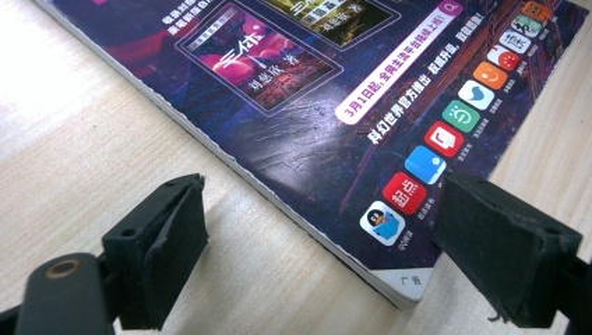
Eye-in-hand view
Q1. If I'm looking through this camera, how far away is the spot at column 62, row 279?
A1. approximately 0.054 m

Q2. If I'm looking through this camera, how far away is the magazine at column 307, row 133?
A2. approximately 0.115 m

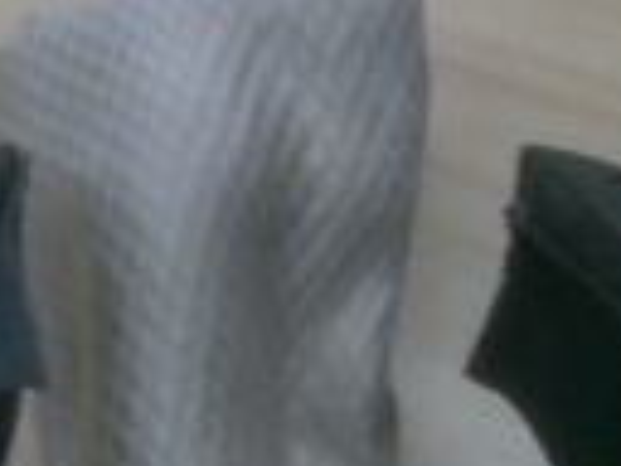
Q3. If I'm looking through this camera, how far away is the spot at column 487, row 114?
A3. approximately 0.163 m

Q4. If I'm looking through this camera, how far away is the spot at column 405, row 458?
A4. approximately 0.136 m

